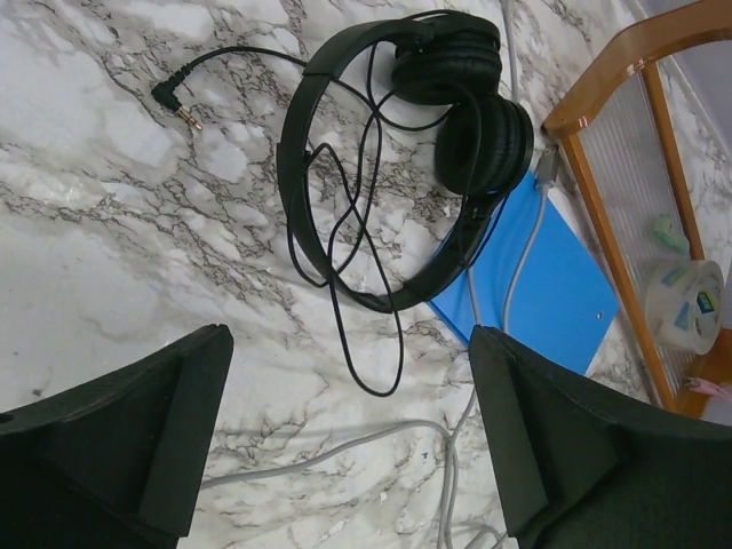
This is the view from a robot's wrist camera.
Direction to move the gripper sideways, toward the blue folder: right.
The correct sideways move for the gripper to avoid the black headphones is to the left.
The blue folder is the target; the vertical direction the black headphones needs to travel in the image is down.
the blue folder is the destination; in depth from the camera, the black headphones goes farther
